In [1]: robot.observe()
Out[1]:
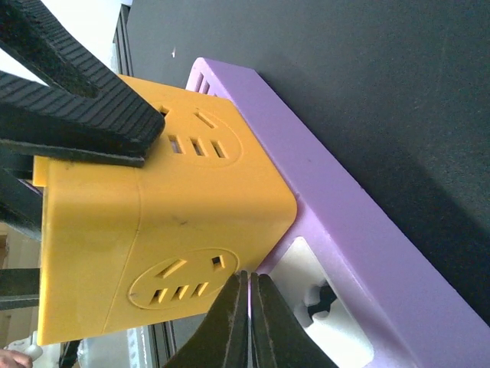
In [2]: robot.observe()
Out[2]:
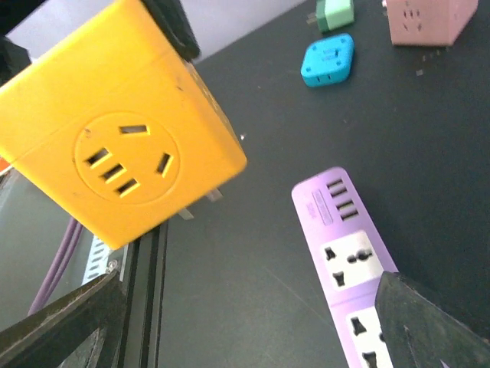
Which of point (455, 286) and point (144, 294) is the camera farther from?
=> Point (144, 294).
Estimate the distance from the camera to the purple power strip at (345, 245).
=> 209 millimetres.
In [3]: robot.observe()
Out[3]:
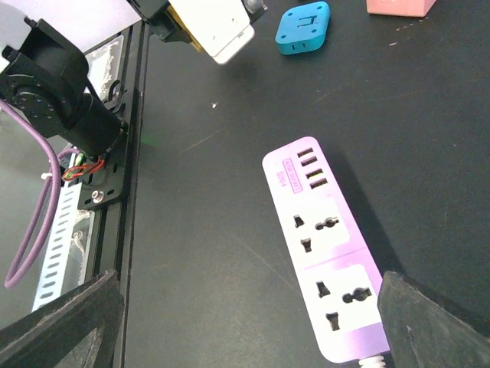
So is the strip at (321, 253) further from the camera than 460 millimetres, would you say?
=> No.
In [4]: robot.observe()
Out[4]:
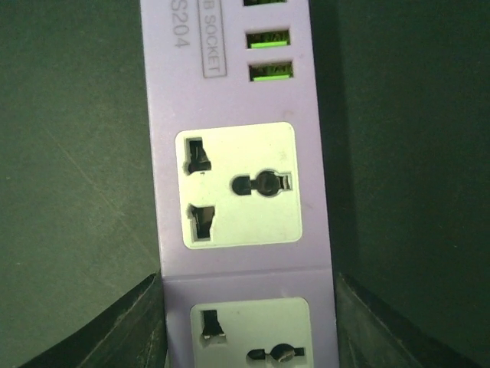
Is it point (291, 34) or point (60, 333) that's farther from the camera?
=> Point (60, 333).
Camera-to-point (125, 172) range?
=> 116 millimetres.
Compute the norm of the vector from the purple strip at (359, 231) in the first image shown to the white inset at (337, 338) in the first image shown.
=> 28 millimetres.
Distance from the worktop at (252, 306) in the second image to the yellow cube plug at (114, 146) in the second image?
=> 203 millimetres.
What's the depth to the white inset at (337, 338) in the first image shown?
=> 75 millimetres.
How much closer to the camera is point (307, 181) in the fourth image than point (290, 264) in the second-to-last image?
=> 148 millimetres.
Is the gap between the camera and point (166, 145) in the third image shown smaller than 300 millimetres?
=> No.
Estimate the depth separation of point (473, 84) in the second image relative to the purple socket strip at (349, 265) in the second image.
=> 60 millimetres.
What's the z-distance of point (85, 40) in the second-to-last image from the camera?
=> 611 millimetres.
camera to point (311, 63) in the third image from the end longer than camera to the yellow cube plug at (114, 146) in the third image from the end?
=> Yes.
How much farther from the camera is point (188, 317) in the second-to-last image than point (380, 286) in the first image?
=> 178 millimetres.
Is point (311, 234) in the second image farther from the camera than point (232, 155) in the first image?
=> Yes.
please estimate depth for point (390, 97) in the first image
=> 97 millimetres.
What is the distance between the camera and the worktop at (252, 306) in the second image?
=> 251 millimetres.
